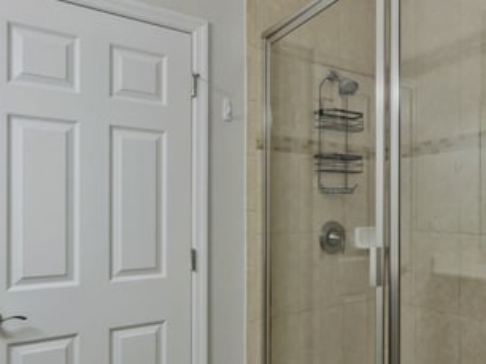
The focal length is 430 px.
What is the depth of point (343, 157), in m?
1.746
